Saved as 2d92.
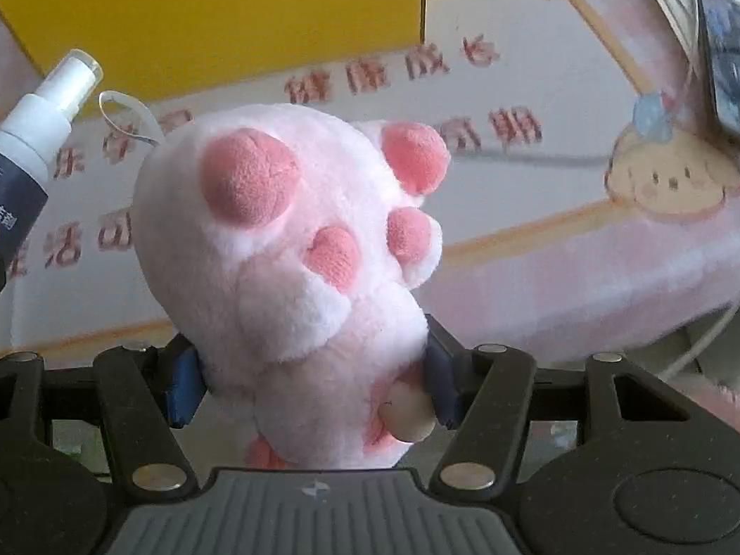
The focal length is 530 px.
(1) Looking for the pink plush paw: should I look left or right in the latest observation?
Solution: left
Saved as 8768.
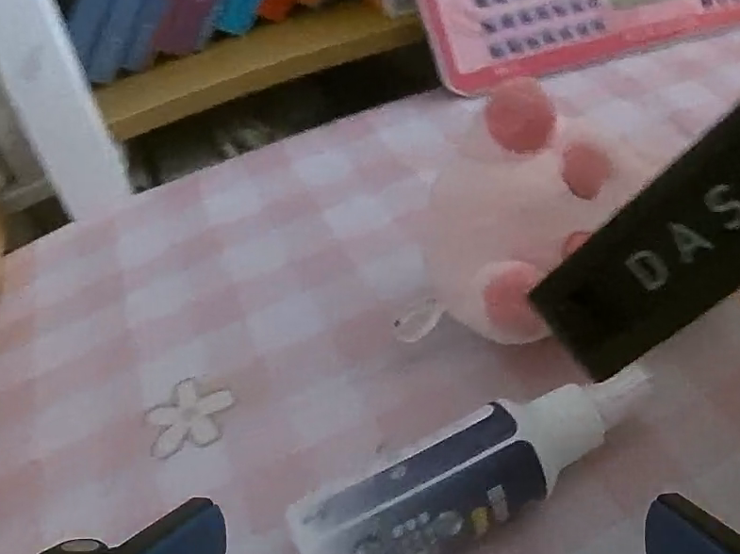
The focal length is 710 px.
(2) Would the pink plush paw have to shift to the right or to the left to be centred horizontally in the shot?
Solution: left
